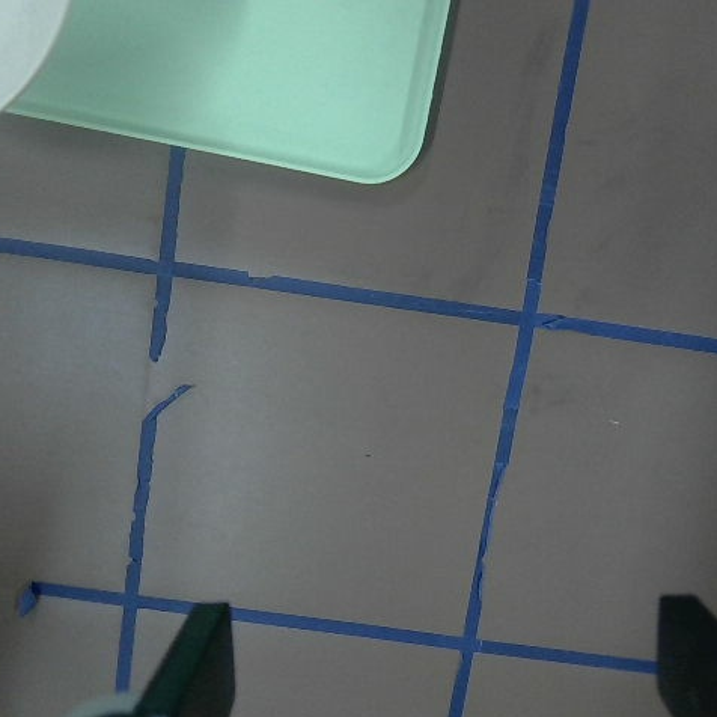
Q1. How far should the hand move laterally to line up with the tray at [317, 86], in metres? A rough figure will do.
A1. Maybe 0.06 m to the left.

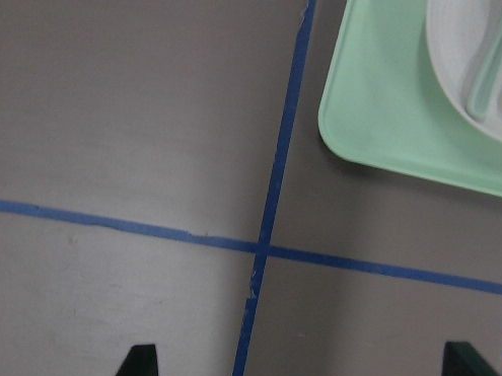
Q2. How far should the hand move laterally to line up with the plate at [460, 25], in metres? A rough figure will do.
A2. Maybe 0.13 m to the right.

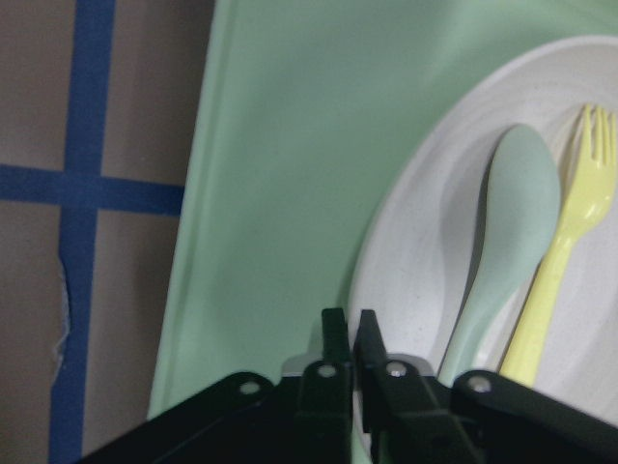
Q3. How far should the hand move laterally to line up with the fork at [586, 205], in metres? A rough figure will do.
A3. Maybe 0.10 m to the right.

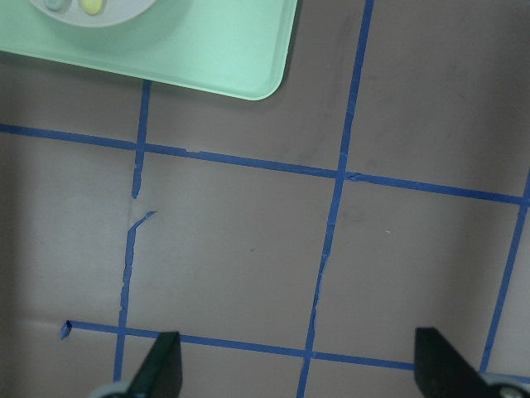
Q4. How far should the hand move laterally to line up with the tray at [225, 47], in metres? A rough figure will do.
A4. Maybe 0.06 m to the left.

